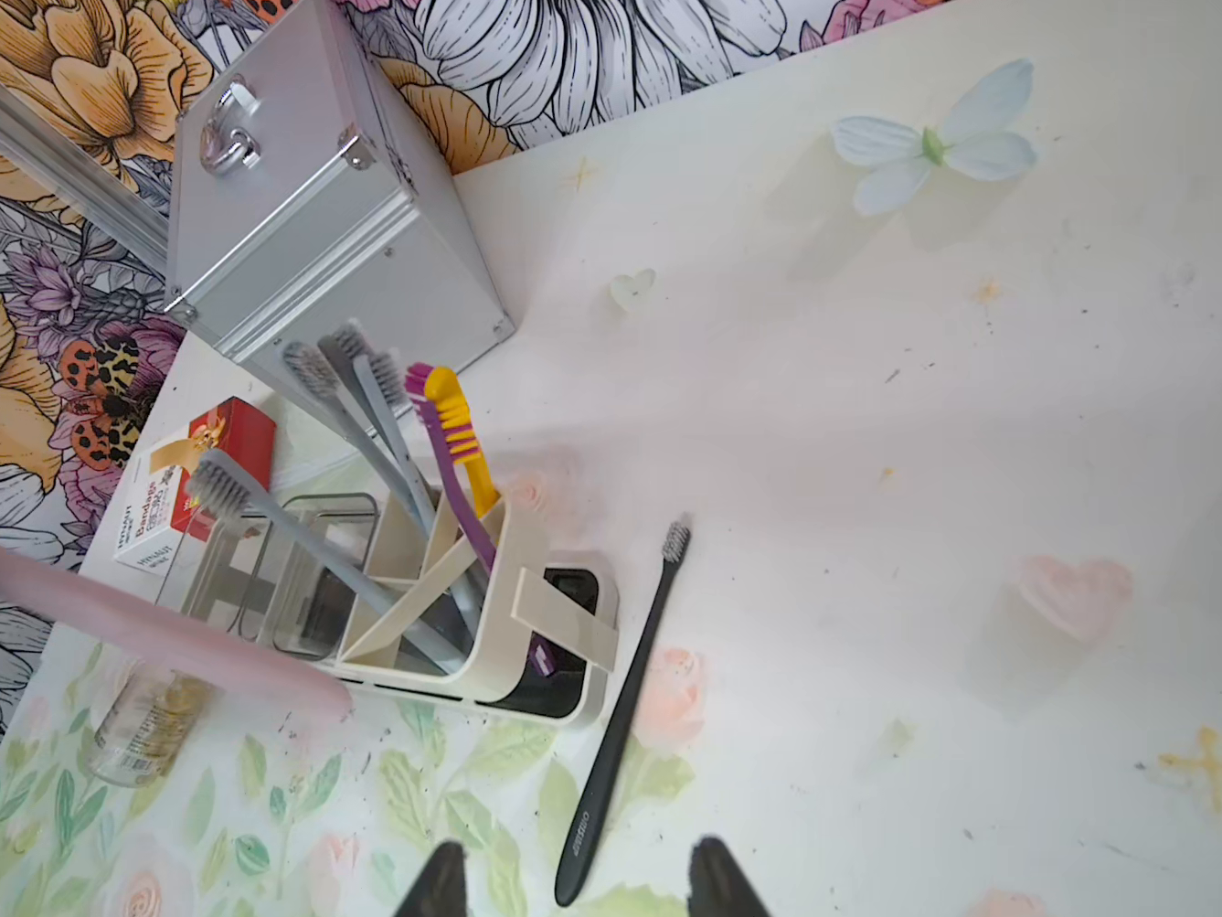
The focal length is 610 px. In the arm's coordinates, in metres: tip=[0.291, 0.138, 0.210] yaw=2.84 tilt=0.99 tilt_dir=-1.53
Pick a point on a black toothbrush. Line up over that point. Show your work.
Black toothbrush: at (600, 783)
Going straight down, the gripper lands at: (801, 845)
Error right in the picture ≈ -0.091 m
Error up in the picture ≈ 0.024 m
Picture right, in the arm's axes = (cos(yaw), sin(yaw)) = (cos(2.84), sin(2.84)) = (-0.955, 0.297)
Picture up, in the arm's axes = (-sin(yaw), cos(yaw)) = (-0.297, -0.955)
Move = error right * picture right + error up * picture up = -0.091 * (-0.955, 0.297) + 0.024 * (-0.297, -0.955) = (0.080, -0.050) m
Target = tip + move = (0.291, 0.138) + (0.080, -0.050) = (0.371, 0.088) m
Length of the move = sqrt(0.080^2 + (-0.050)^2) = 0.094 m
Lined up already (within 0.02 m)? 0.094 >= 0.02, so no
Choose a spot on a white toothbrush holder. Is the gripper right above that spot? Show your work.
White toothbrush holder: at (375, 632)
Going straight down, the gripper lands at: (801, 845)
Error right in the picture ≈ -0.146 m
Error up in the picture ≈ 0.074 m
Picture right, in the arm's axes = (cos(yaw), sin(yaw)) = (cos(2.84), sin(2.84)) = (-0.955, 0.297)
Picture up, in the arm's axes = (-sin(yaw), cos(yaw)) = (-0.297, -0.955)
Move = error right * picture right + error up * picture up = -0.146 * (-0.955, 0.297) + 0.074 * (-0.297, -0.955) = (0.117, -0.114) m
Target = tip + move = (0.291, 0.138) + (0.117, -0.114) = (0.408, 0.024) m
Length of the move = sqrt(0.117^2 + (-0.114)^2) = 0.163 m
Lined up (within 0.02 m)? 0.163 >= 0.02, so no
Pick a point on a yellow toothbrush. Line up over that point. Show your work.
Yellow toothbrush: at (448, 399)
Going straight down, the gripper lands at: (801, 845)
Error right in the picture ≈ -0.065 m
Error up in the picture ≈ 0.120 m
Picture right, in the arm's axes = (cos(yaw), sin(yaw)) = (cos(2.84), sin(2.84)) = (-0.955, 0.297)
Picture up, in the arm's axes = (-sin(yaw), cos(yaw)) = (-0.297, -0.955)
Move = error right * picture right + error up * picture up = -0.065 * (-0.955, 0.297) + 0.120 * (-0.297, -0.955) = (0.026, -0.134) m
Target = tip + move = (0.291, 0.138) + (0.026, -0.134) = (0.317, 0.004) m
Length of the move = sqrt(0.026^2 + (-0.134)^2) = 0.136 m
Lined up already (within 0.02 m)? 0.136 >= 0.02, so no
